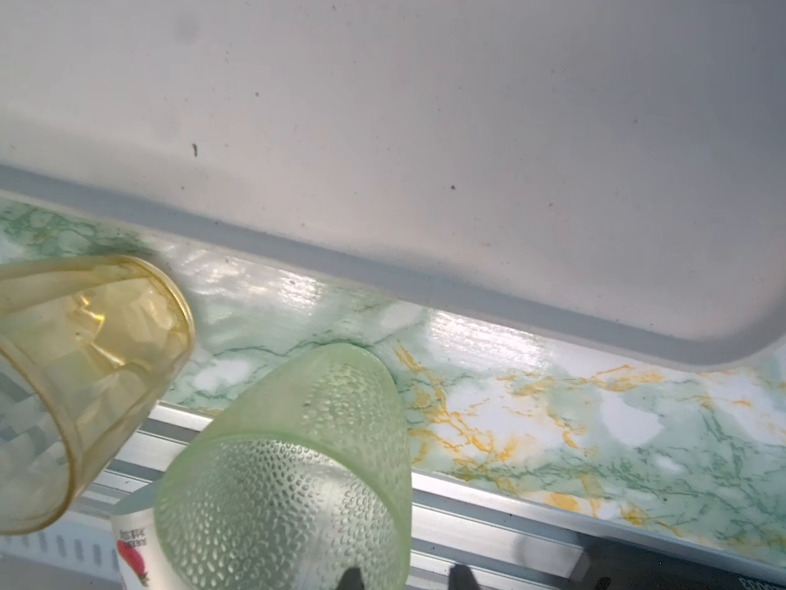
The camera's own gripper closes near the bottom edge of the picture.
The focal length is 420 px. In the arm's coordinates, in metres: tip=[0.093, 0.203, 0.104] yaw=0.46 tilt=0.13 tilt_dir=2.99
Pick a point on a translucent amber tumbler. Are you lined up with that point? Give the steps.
Translucent amber tumbler: at (39, 377)
Spot straight below the gripper: (422, 382)
Error right in the image ≈ -0.094 m
Error up in the image ≈ 0.035 m
Image right, in the arm's axes = (cos(yaw), sin(yaw)) = (cos(0.46), sin(0.46)) = (0.896, 0.444)
Image up, in the arm's axes = (-sin(yaw), cos(yaw)) = (-0.444, 0.896)
Move = error right * image right + error up * image up = -0.094 * (0.896, 0.444) + 0.035 * (-0.444, 0.896) = (-0.100, -0.010) m
Goal = tip + move = (0.093, 0.203) + (-0.100, -0.010) = (-0.007, 0.193) m
Length of the move = sqrt((-0.100)^2 + (-0.010)^2) = 0.100 m
Lined up (within 0.02 m)? 0.100 >= 0.02, so no
